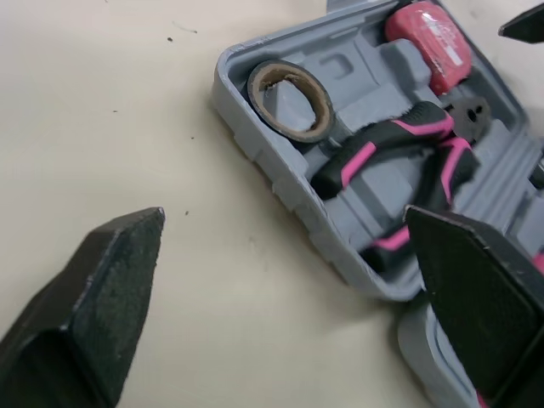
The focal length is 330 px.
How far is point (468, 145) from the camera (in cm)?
18.6
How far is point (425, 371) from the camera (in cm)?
13.2
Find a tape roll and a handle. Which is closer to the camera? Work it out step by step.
Tape roll: pixel (274, 71), depth ≈ 15.1 cm
Handle: pixel (427, 123), depth ≈ 17.5 cm
Comparison: 15.1 < 17.5
Answer: tape roll
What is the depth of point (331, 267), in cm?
14.0
